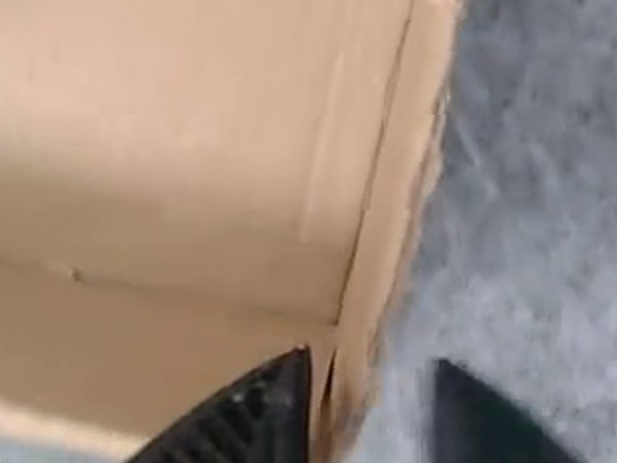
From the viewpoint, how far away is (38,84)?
171 mm

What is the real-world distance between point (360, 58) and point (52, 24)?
5.6 cm

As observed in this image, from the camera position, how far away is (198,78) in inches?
6.58

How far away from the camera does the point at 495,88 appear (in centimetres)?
16.2

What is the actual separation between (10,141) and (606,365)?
0.122m

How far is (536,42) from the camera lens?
16.0 cm

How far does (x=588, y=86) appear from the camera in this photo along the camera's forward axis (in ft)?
0.527

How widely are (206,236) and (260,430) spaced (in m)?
0.065

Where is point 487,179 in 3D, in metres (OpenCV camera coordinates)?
(0.034, -0.010, 0.167)

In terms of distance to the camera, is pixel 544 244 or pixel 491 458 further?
pixel 544 244

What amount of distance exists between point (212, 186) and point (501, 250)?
0.056 meters

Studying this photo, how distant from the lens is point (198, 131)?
0.556 feet

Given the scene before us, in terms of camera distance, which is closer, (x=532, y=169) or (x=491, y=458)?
(x=491, y=458)

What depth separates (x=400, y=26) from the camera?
0.526 feet

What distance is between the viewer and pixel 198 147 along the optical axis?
0.558 feet

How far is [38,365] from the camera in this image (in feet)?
0.478

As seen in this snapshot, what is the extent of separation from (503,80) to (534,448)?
7.6 cm

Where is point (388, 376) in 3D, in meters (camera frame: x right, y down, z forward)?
(0.016, 0.029, 0.178)

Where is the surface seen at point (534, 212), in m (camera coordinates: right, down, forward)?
(0.043, -0.004, 0.167)

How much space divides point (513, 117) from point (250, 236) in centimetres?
5.4

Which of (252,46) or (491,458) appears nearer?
(491,458)
